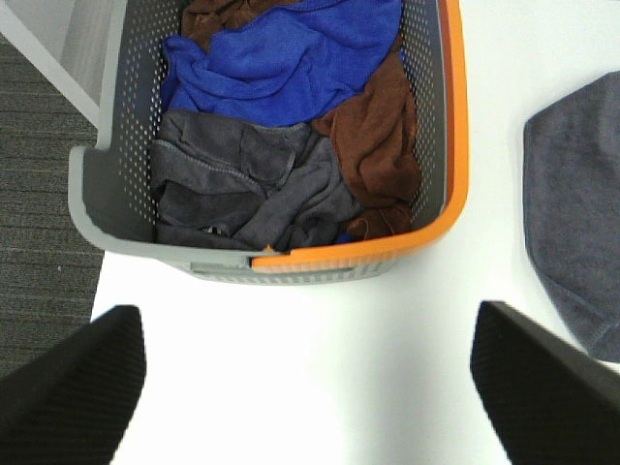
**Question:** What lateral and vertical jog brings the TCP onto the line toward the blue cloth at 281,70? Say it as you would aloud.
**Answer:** Left: two centimetres, up: three centimetres.

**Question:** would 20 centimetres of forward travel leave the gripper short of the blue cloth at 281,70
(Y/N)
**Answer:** Y.

